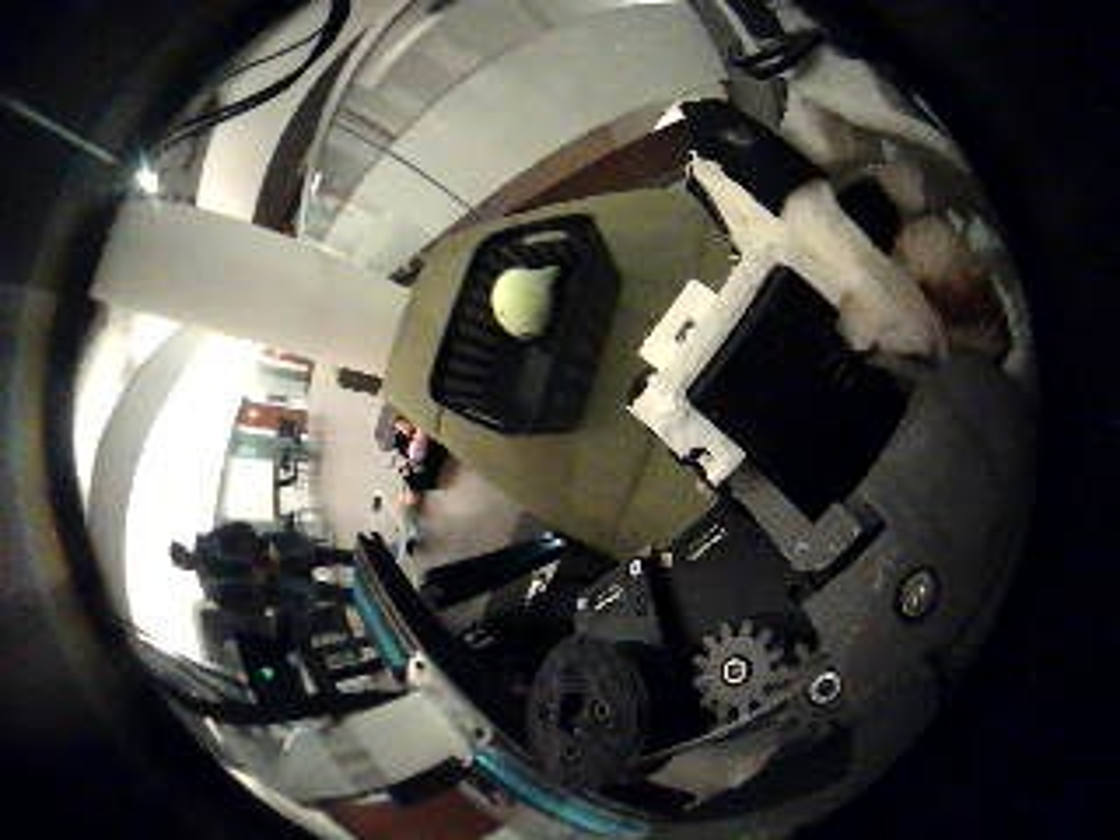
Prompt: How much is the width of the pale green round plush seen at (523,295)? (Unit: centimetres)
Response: About 11.4 centimeters.

